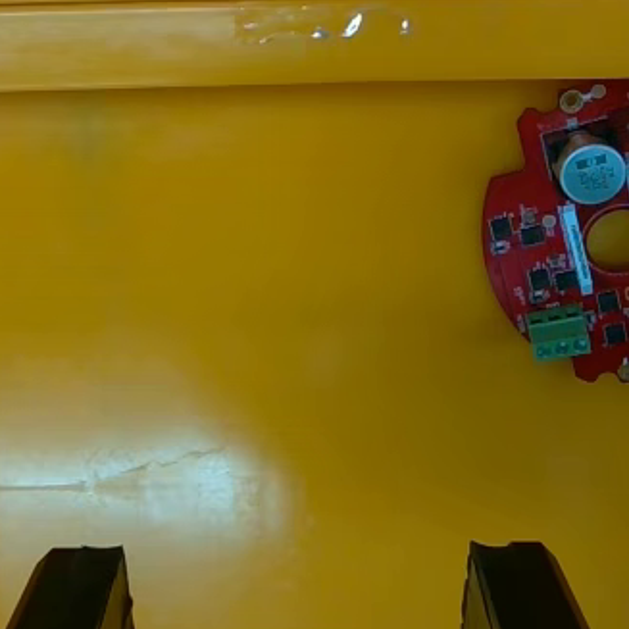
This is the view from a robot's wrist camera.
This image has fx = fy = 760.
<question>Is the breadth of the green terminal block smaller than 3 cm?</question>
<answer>Yes</answer>
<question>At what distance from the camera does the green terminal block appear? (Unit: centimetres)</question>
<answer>21.2</answer>
